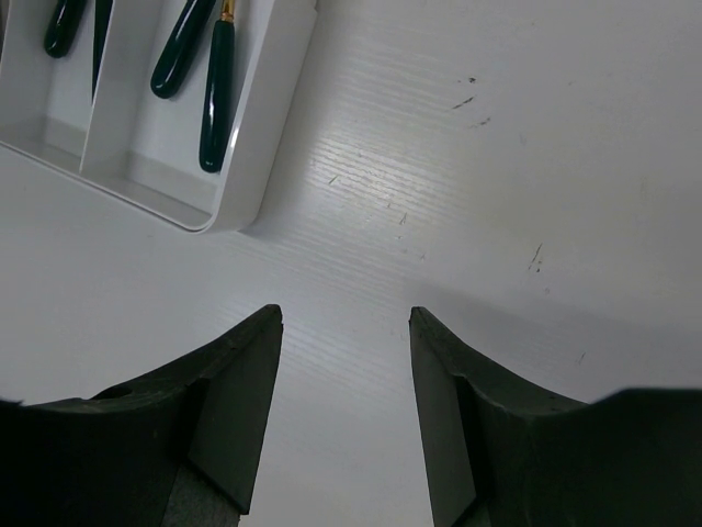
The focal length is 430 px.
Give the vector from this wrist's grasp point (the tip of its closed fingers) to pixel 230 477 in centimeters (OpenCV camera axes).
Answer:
(-2.3, 2.9, -5.5)

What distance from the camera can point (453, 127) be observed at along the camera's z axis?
0.221 meters

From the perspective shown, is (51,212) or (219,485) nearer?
(219,485)

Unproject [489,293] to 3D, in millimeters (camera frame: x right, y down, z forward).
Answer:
(67, 17, 225)

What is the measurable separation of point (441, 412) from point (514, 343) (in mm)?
148

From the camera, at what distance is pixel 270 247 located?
0.867 ft

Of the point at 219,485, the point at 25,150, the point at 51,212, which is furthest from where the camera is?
the point at 51,212

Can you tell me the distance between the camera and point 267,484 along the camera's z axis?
0.936ft

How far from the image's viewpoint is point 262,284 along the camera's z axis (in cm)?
26.9

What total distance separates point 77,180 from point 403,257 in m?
0.200

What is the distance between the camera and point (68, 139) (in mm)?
301

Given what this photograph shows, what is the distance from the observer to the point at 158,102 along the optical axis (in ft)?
0.893

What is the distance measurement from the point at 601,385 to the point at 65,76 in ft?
1.262

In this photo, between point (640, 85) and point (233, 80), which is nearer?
point (640, 85)

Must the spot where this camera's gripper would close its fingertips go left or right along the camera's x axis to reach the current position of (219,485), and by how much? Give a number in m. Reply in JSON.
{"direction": "left", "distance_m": 0.023}

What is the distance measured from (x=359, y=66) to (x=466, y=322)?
15.0 centimetres

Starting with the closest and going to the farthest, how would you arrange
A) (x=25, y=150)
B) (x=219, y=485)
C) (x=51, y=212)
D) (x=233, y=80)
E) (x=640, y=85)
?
(x=219, y=485) < (x=640, y=85) < (x=233, y=80) < (x=25, y=150) < (x=51, y=212)

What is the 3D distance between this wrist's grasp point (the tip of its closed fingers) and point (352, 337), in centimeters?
10.7

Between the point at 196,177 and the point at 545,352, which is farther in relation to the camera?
the point at 196,177

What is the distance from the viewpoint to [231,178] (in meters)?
0.225

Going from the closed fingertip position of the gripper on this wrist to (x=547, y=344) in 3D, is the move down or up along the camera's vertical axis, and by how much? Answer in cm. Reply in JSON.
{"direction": "down", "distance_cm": 2.4}

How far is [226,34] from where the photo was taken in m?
0.239

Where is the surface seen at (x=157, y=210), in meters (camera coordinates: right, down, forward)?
(-0.116, -0.029, 0.245)

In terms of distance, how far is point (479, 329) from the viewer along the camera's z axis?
0.228 meters

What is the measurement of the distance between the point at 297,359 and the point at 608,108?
21.4 cm

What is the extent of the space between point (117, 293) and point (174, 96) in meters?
0.147

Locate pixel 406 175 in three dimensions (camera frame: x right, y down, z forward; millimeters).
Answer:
(24, -46, 232)
